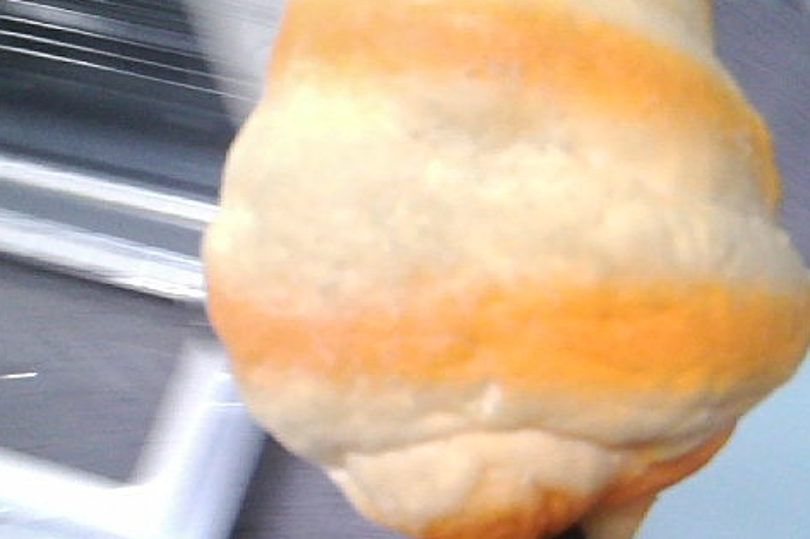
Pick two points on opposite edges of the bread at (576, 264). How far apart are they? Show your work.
True size ≈ 7.1 cm
Edge pixels: (206, 264), (804, 264)
Size in the image = 804 − 206 = 598 px
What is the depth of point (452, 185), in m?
0.088
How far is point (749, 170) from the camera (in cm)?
10.1
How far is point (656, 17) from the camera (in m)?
0.099
